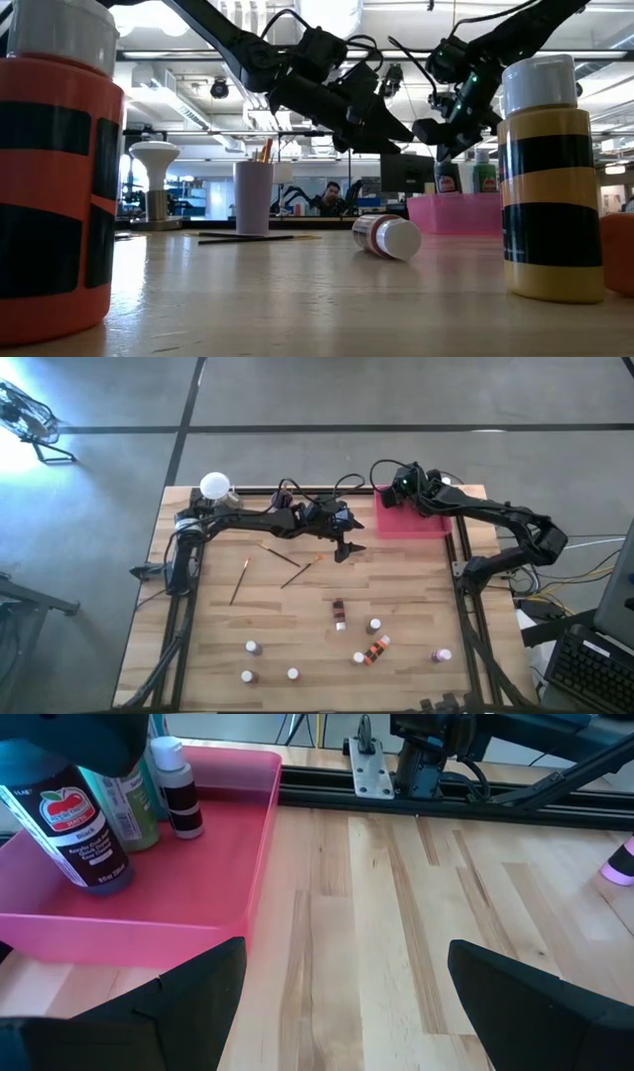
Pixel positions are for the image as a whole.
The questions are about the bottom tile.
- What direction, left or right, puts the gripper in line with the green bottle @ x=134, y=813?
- The answer is left.
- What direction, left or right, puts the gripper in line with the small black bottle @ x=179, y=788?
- The answer is left.
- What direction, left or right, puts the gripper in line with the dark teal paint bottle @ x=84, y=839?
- The answer is left.
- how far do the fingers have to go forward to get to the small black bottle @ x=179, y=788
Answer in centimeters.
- Roughly 22.8 cm.
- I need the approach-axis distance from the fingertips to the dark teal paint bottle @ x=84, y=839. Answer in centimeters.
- 14.1 cm from the fingertips.
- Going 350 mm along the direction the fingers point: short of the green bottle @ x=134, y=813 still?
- No.
